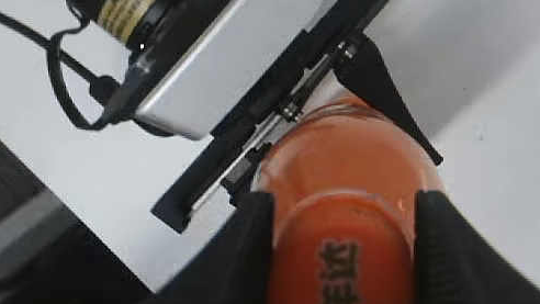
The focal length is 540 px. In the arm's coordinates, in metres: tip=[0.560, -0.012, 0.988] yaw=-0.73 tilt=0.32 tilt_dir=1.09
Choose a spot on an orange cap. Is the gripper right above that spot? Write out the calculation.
Orange cap: at (340, 285)
Spot straight below the gripper: (346, 234)
Error right in the image ≈ 0.000 m
Error up in the image ≈ -0.004 m
Image right, in the arm's axes = (cos(yaw), sin(yaw)) = (cos(-0.73), sin(-0.73)) = (0.745, -0.667)
Image up, in the arm's axes = (-sin(yaw), cos(yaw)) = (0.667, 0.745)
Move = error right × image right + error up × image up = 0.000 × (0.745, -0.667) + (-0.004) × (0.667, 0.745) = (-0.003, -0.003) m
Target = tip + move = (0.560, -0.012) + (-0.003, -0.003) = (0.557, -0.015) m
Length of the move = √((-0.003)² + (-0.003)²) = 0.004 m
Lined up (within 0.02 m)? 0.004 < 0.02, so yes
